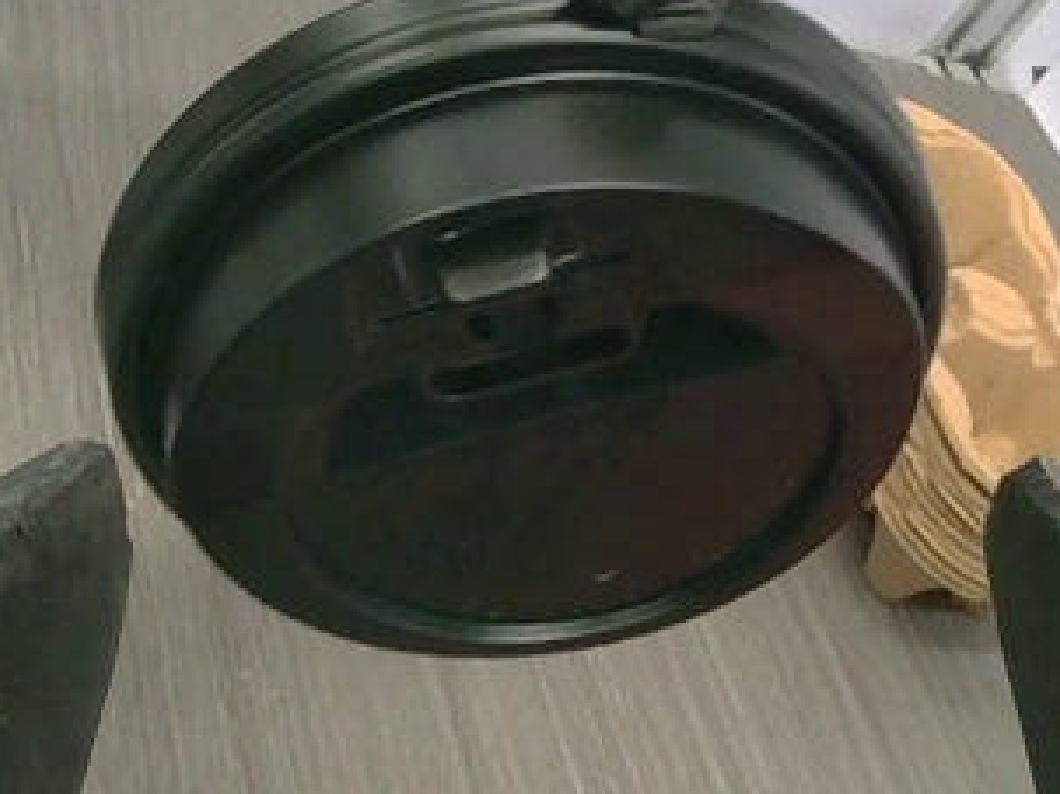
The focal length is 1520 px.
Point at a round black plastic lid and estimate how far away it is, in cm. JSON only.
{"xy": [523, 271], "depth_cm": 13.3}
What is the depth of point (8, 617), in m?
0.12
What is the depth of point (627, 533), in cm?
17.1
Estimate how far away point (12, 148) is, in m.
0.50
